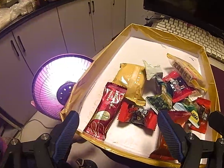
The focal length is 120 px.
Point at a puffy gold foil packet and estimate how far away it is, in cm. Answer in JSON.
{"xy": [132, 82], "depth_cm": 18.8}
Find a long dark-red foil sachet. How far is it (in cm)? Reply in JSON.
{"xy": [106, 110], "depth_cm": 16.5}
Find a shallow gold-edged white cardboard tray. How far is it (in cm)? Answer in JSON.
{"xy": [165, 37], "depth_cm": 31.3}
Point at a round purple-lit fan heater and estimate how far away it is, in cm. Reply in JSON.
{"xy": [59, 86], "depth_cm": 55.7}
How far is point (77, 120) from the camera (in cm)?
10.5
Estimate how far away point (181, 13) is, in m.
0.365
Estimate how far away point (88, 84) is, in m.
0.198
